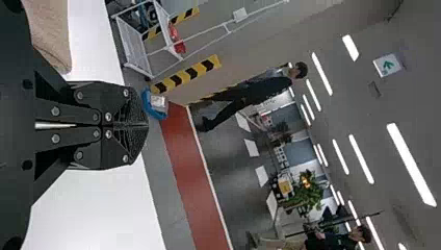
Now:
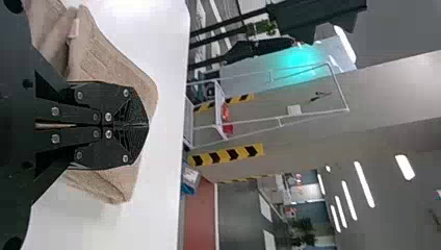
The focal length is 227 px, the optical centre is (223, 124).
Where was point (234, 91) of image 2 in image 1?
[176, 6]
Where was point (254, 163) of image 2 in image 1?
[214, 76]
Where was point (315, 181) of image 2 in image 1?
[285, 89]
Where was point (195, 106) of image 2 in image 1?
[142, 34]
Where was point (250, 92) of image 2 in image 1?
[194, 5]
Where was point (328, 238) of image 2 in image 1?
[302, 132]
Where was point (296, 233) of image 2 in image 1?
[275, 136]
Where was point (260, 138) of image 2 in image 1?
[213, 50]
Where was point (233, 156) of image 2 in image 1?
[193, 74]
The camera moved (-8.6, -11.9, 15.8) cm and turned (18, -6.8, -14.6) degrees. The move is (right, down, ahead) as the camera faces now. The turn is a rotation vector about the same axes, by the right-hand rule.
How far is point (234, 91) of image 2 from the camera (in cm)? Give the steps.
Match in image 1: (176, 6)
Lens distortion: small
Without the rotation = (176, 6) rotated by (-18, 6.8, 14.6) degrees = (226, 83)
Shift in x = 226 - 234 = -8 px, too small to triangulate
Estimated depth ≈ 261.3 cm
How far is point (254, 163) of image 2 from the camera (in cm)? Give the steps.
Match in image 1: (214, 76)
Lens distortion: small
Without the rotation = (214, 76) rotated by (-18, 6.8, 14.6) degrees = (244, 150)
Shift in y = 150 - 163 = -13 px
Pixels from centre = 150 - 124 = 26 px
Depth = (focal length · move down - pixels from centre · move ahead) / shift = (227 · (-11.9) - 26 · 15.8) / (-13) = (-2701.3 - 410.8) / (-13) = -3112.1 / (-13) = 239.4 cm
